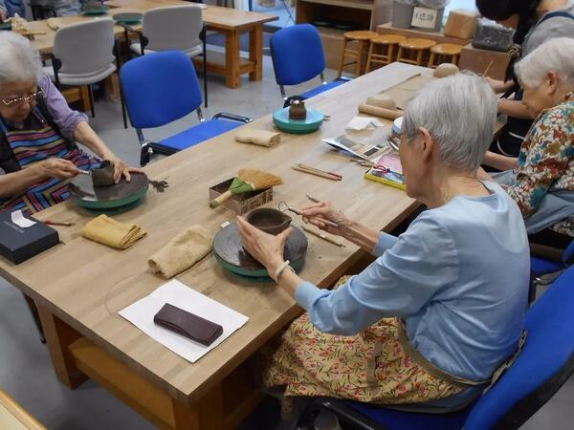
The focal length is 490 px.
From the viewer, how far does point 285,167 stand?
189cm

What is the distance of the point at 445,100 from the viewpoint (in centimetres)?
103

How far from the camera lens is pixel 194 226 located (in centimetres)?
142

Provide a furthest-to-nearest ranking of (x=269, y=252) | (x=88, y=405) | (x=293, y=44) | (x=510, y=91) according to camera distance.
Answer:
(x=293, y=44)
(x=510, y=91)
(x=88, y=405)
(x=269, y=252)

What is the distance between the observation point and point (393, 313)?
106 cm

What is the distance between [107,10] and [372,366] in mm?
4454

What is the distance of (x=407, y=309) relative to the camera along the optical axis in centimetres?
104

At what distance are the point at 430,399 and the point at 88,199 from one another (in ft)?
3.73

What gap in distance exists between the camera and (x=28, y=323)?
85.4 inches

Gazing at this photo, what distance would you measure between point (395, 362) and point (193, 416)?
1.84 ft

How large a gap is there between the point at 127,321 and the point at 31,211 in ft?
3.08

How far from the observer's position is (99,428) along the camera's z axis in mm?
1736

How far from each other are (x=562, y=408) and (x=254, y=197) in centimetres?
144

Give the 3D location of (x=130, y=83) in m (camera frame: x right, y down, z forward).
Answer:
(-0.79, -0.66, 2.46)

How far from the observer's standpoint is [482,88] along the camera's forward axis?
1.05 meters

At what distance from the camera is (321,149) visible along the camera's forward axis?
206 cm

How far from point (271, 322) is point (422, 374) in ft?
1.21

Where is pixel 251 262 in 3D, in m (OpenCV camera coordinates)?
(-0.09, 0.12, 1.29)

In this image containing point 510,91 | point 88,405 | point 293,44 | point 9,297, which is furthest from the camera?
point 293,44

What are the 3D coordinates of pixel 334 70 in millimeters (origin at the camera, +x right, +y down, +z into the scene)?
(582, -1782, 6020)

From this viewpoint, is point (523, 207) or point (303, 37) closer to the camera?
point (523, 207)

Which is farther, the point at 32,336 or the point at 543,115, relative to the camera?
the point at 32,336

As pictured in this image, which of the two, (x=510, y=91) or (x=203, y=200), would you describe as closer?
(x=203, y=200)
